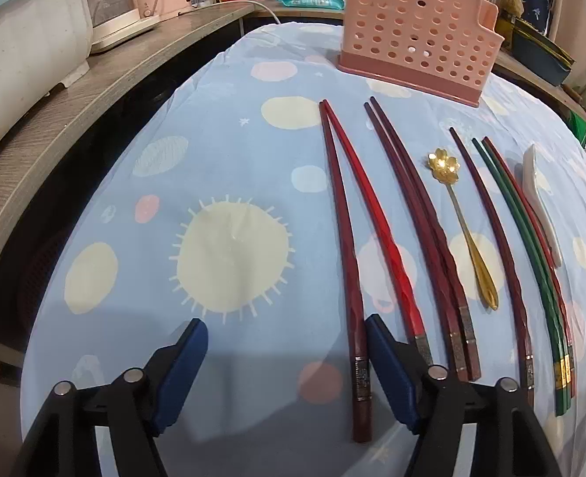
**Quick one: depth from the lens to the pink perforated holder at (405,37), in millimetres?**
204 millimetres

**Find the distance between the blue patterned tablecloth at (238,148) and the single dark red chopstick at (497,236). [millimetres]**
191 millimetres

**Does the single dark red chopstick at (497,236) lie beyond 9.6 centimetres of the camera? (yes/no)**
yes

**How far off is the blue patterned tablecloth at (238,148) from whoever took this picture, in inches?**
7.1 inches

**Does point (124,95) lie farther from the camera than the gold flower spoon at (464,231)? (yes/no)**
yes

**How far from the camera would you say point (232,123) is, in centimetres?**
19.8 centimetres

